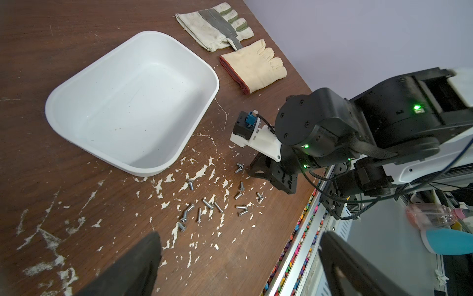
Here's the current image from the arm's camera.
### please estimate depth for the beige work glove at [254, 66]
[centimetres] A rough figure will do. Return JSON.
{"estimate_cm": 49}

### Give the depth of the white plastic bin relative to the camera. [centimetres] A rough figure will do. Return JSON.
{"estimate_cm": 30}

